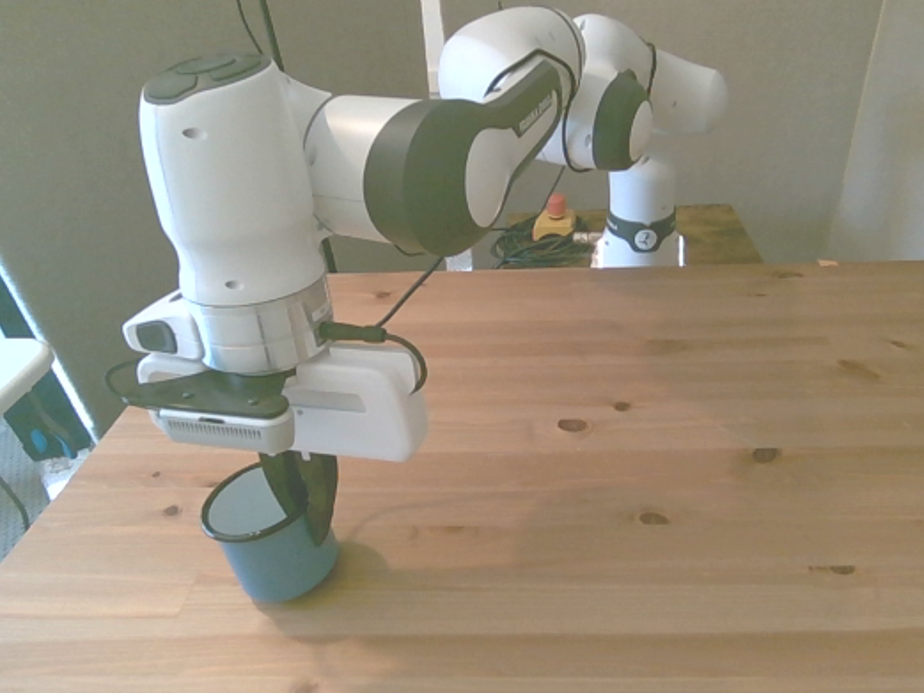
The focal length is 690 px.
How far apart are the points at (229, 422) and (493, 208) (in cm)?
23.6
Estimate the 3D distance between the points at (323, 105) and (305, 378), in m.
0.18
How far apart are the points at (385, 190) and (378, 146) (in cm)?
2.7
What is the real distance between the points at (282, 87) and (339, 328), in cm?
14.7
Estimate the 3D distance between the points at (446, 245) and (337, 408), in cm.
12.9
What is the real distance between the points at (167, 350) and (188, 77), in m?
0.17
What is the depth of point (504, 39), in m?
0.58
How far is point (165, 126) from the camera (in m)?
0.36
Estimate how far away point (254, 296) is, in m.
0.40
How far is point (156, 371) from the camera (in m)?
0.47
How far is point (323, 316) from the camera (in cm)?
44.1
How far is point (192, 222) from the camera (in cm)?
37.8
